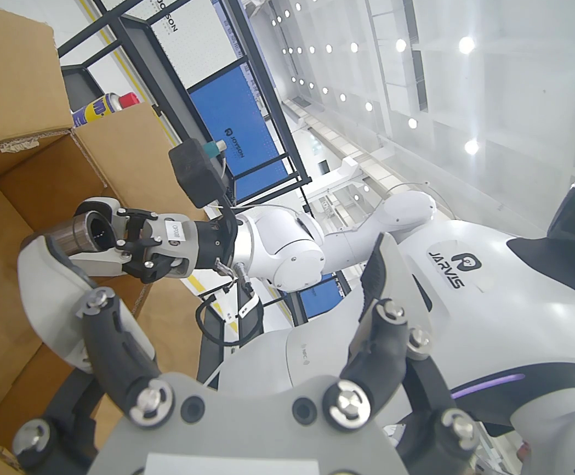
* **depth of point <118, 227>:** 252 millimetres
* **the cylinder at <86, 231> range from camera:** 205 millimetres
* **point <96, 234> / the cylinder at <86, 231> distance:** 37 millimetres
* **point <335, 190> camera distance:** 6750 millimetres
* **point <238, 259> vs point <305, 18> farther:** Point <305, 18>
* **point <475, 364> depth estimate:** 338 millimetres
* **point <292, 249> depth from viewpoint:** 311 millimetres
